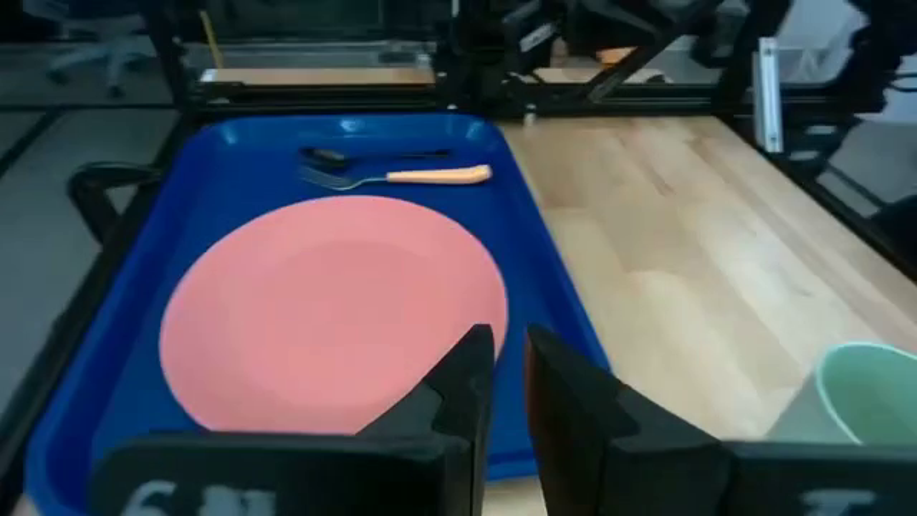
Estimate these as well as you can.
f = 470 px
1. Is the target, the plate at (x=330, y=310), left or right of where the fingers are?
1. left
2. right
1. left
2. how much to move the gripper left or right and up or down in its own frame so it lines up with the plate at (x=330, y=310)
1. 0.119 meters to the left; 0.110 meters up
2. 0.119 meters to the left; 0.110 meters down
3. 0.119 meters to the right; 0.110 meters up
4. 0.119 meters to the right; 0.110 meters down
2. 0.119 meters to the left; 0.110 meters down
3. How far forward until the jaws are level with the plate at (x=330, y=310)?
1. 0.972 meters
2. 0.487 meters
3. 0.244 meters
3. 0.244 meters
